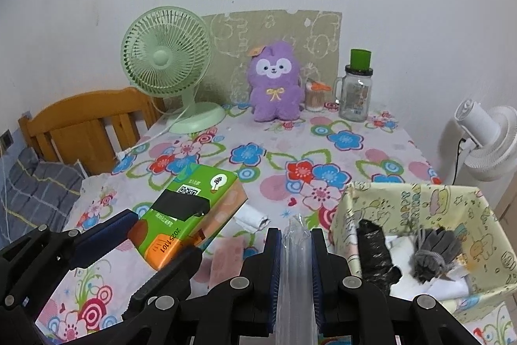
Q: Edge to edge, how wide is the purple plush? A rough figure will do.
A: About 126 mm.
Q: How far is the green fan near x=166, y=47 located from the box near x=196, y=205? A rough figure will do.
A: It comes to 440 mm.
